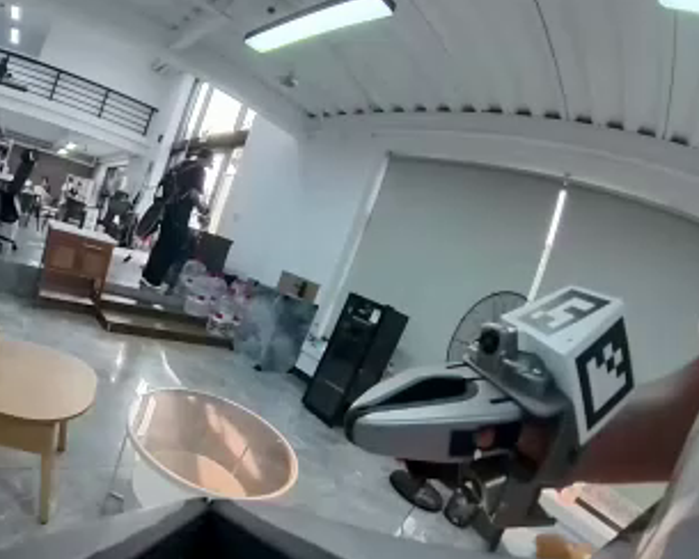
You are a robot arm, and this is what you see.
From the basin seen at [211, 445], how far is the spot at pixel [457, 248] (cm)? 280.4 centimetres
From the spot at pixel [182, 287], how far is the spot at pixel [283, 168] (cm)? 211.5 centimetres
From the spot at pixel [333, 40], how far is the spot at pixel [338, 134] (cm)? 155.8 centimetres
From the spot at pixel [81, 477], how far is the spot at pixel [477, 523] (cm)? 245.2 centimetres
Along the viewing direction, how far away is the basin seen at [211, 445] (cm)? 125.4 centimetres
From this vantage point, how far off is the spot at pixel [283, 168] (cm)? 463.0 centimetres
